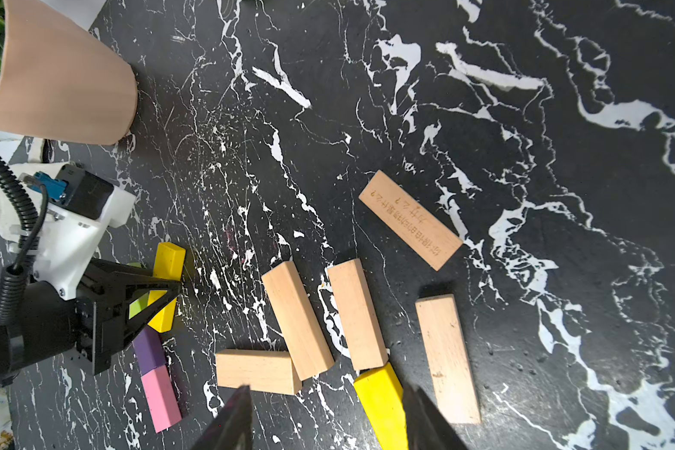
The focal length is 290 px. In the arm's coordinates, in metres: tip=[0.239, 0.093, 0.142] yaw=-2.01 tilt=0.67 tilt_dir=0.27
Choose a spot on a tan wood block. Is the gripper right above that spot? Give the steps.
Tan wood block: at (389, 201)
Where the gripper would land: (415, 314)
Gap right in the image ≈ -0.015 m
Gap up in the image ≈ 0.076 m
Image right, in the arm's axes = (cos(yaw), sin(yaw)) = (cos(-2.01), sin(-2.01)) = (-0.425, -0.905)
Image up, in the arm's axes = (-sin(yaw), cos(yaw)) = (0.905, -0.425)
Move = gap right × image right + gap up × image up = -0.015 × (-0.425, -0.905) + 0.076 × (0.905, -0.425) = (0.075, -0.019) m
Goal = tip + move = (0.239, 0.093) + (0.075, -0.019) = (0.314, 0.074) m
Length of the move = √(0.075² + (-0.019)²) = 0.077 m
Lined up (within 0.02 m)? 0.077 ≥ 0.02, so no
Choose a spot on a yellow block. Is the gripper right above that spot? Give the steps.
Yellow block: at (378, 388)
Where the gripper would land: (415, 314)
Gap right in the image ≈ -0.023 m
Gap up in the image ≈ -0.050 m
Image right, in the arm's axes = (cos(yaw), sin(yaw)) = (cos(-2.01), sin(-2.01)) = (-0.425, -0.905)
Image up, in the arm's axes = (-sin(yaw), cos(yaw)) = (0.905, -0.425)
Move = gap right × image right + gap up × image up = -0.023 × (-0.425, -0.905) + (-0.050) × (0.905, -0.425) = (-0.035, 0.042) m
Goal = tip + move = (0.239, 0.093) + (-0.035, 0.042) = (0.204, 0.135) m
Length of the move = √((-0.035)² + 0.042²) = 0.055 m
Lined up (within 0.02 m)? 0.055 ≥ 0.02, so no
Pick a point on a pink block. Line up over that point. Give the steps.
Pink block: at (166, 415)
Where the gripper would land: (415, 314)
Gap right in the image ≈ -0.263 m
Gap up in the image ≈ -0.128 m
Image right, in the arm's axes = (cos(yaw), sin(yaw)) = (cos(-2.01), sin(-2.01)) = (-0.425, -0.905)
Image up, in the arm's axes = (-sin(yaw), cos(yaw)) = (0.905, -0.425)
Move = gap right × image right + gap up × image up = -0.263 × (-0.425, -0.905) + (-0.128) × (0.905, -0.425) = (-0.004, 0.292) m
Goal = tip + move = (0.239, 0.093) + (-0.004, 0.292) = (0.235, 0.385) m
Length of the move = √((-0.004)² + 0.292²) = 0.292 m
Lined up already (within 0.02 m)? 0.292 ≥ 0.02, so no
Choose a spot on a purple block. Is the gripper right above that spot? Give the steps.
Purple block: at (149, 348)
Where the gripper would land: (415, 314)
Gap right in the image ≈ -0.292 m
Gap up in the image ≈ -0.064 m
Image right, in the arm's axes = (cos(yaw), sin(yaw)) = (cos(-2.01), sin(-2.01)) = (-0.425, -0.905)
Image up, in the arm's axes = (-sin(yaw), cos(yaw)) = (0.905, -0.425)
Move = gap right × image right + gap up × image up = -0.292 × (-0.425, -0.905) + (-0.064) × (0.905, -0.425) = (0.066, 0.291) m
Goal = tip + move = (0.239, 0.093) + (0.066, 0.291) = (0.305, 0.384) m
Length of the move = √(0.066² + 0.291²) = 0.298 m
Lined up (within 0.02 m)? 0.298 ≥ 0.02, so no
